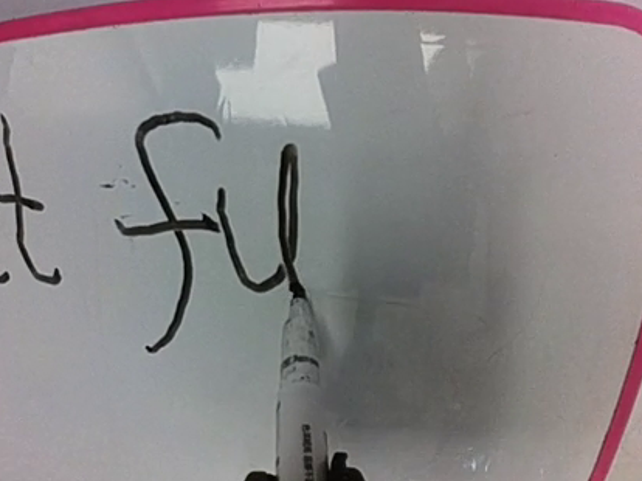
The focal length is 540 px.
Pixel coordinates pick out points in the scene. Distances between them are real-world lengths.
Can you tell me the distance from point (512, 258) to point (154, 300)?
0.309 ft

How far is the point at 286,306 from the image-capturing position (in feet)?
0.450

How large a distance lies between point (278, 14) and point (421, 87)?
0.035 metres

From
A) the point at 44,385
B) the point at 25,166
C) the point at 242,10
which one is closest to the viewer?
the point at 242,10

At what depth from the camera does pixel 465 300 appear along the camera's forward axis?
13.0 centimetres

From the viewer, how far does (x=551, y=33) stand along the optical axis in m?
0.103

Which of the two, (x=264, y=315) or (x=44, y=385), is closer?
(x=264, y=315)

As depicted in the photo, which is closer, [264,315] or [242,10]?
[242,10]

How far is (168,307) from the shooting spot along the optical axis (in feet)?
0.465

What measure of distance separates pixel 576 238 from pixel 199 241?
9.4 centimetres

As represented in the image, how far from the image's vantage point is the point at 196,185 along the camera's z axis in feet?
0.416

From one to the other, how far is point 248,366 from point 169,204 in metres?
0.051

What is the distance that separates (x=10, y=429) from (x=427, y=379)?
0.513 feet

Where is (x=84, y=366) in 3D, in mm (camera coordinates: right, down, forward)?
(-74, 40, 155)

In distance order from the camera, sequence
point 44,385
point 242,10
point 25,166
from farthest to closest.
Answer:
point 44,385 → point 25,166 → point 242,10

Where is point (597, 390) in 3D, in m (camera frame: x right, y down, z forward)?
(0.080, 0.043, 0.136)

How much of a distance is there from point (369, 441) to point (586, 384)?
0.215ft

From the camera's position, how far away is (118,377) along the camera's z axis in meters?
0.155

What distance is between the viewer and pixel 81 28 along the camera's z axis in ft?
0.373

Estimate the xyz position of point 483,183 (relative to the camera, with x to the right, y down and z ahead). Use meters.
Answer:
(0.037, -0.013, 0.118)

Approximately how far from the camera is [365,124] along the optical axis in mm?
117

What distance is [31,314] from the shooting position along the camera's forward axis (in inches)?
5.88

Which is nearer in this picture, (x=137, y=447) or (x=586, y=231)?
(x=586, y=231)
